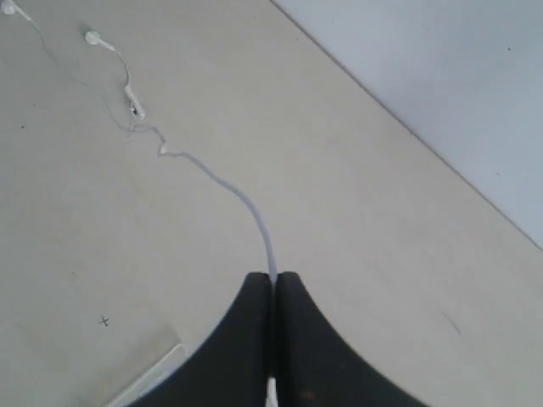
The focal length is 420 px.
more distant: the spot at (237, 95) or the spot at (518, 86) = The spot at (237, 95)
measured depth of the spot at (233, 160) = 46 cm
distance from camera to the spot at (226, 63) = 49 cm
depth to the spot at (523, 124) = 38 cm
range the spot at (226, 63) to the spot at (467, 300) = 37 cm
